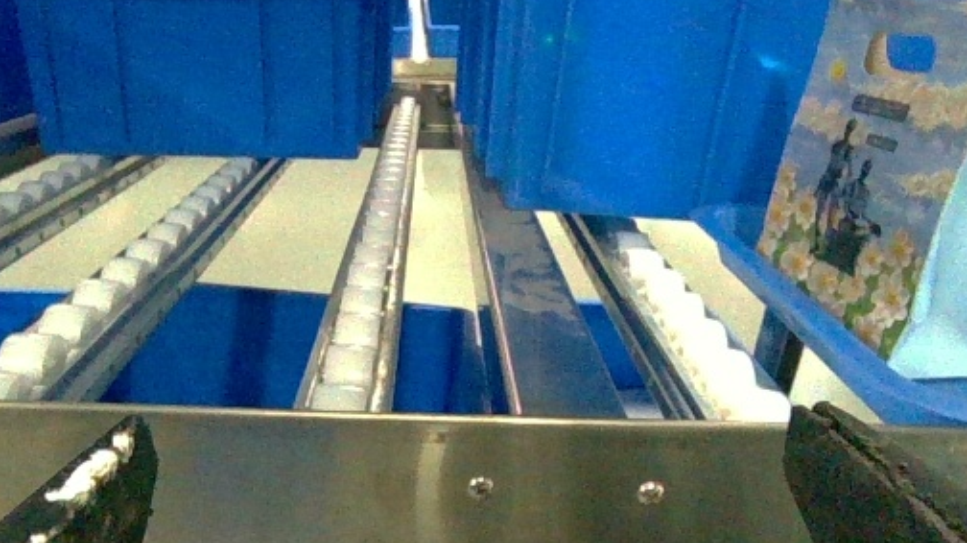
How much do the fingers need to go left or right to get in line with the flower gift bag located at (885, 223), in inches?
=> Right: 7.6 in.
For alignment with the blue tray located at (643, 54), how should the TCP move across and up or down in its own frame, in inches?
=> Right: 5.1 in and down: 2.2 in.
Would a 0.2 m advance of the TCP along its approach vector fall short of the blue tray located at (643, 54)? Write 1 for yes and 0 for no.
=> 1
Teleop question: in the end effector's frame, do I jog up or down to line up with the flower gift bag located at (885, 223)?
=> Down.
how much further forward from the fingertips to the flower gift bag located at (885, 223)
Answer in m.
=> 0.212 m.
